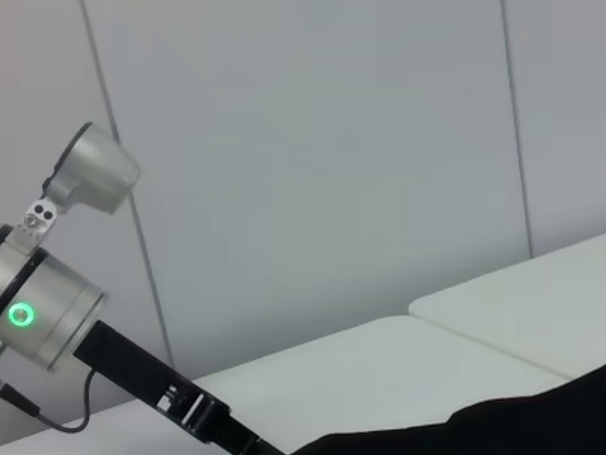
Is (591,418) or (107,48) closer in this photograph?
(591,418)

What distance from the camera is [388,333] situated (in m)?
0.820

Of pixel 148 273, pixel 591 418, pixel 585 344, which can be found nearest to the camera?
pixel 591 418

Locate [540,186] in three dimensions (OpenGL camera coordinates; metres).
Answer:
(0.254, 0.044, -0.977)

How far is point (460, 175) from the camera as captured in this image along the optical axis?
3.073ft

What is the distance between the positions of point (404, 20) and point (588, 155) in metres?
0.270

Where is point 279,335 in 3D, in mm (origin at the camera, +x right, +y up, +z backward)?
(-23, -106, -896)

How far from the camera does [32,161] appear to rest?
78.3 cm

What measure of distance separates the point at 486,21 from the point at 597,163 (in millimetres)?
214

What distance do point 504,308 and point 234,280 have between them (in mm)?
253

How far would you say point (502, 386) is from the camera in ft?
2.184

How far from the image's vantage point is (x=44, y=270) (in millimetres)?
500

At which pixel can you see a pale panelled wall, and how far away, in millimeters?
[311, 122], 865 millimeters

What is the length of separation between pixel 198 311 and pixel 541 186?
0.393 metres

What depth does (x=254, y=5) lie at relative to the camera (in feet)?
2.699

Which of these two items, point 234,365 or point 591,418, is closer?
point 591,418

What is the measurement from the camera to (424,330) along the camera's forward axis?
2.661 feet

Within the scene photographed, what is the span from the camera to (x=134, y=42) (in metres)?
0.793
